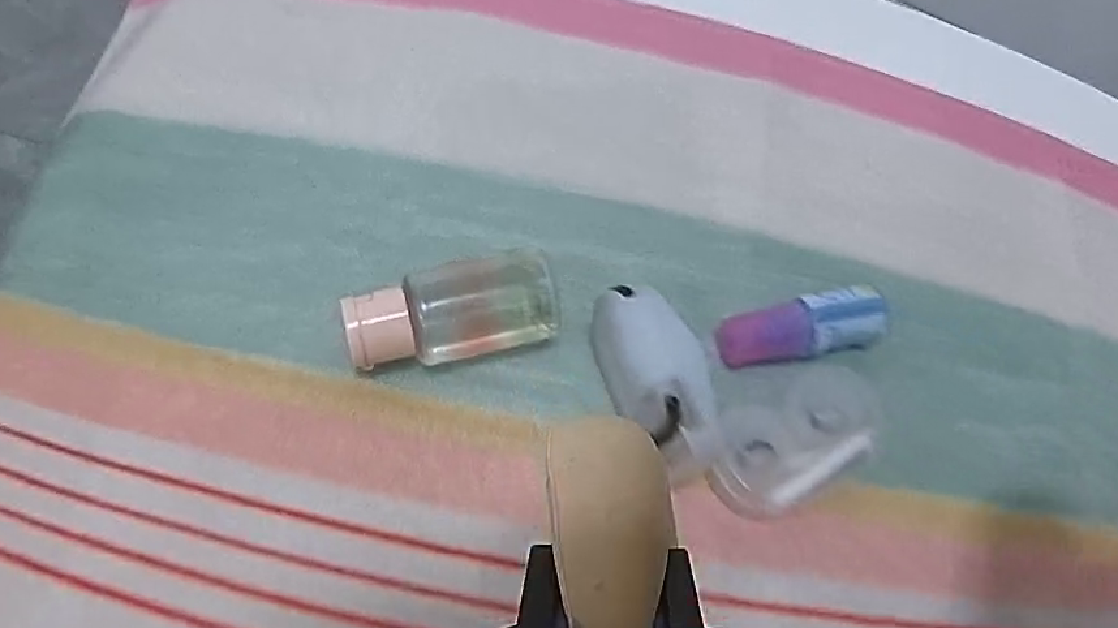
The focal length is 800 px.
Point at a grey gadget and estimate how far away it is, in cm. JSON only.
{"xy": [648, 357], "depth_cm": 20.9}
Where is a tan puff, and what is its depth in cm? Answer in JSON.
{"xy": [603, 520], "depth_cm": 10.8}
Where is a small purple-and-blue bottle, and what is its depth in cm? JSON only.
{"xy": [799, 326], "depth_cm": 24.1}
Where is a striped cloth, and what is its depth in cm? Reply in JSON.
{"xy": [292, 534], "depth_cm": 20.3}
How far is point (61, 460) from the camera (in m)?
0.198
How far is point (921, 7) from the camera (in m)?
0.983
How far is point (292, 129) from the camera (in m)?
0.261
